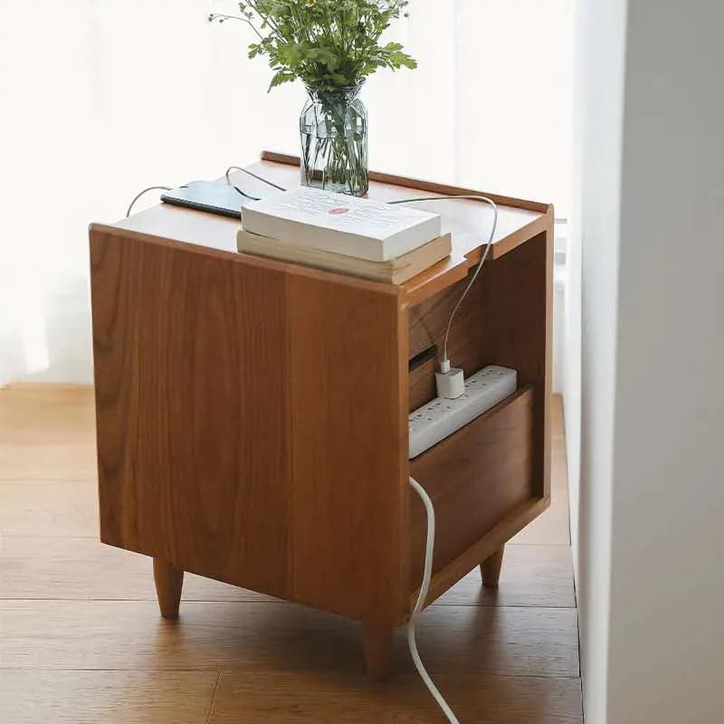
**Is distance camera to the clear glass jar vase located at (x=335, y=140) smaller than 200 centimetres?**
No

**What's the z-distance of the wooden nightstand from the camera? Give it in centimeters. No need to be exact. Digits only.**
238

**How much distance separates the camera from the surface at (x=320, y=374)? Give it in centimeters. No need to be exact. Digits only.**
237

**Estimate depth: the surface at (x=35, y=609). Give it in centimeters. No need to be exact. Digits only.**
271

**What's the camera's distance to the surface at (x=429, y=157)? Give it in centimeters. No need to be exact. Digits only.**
321

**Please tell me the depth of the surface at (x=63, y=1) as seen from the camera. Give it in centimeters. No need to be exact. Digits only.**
321

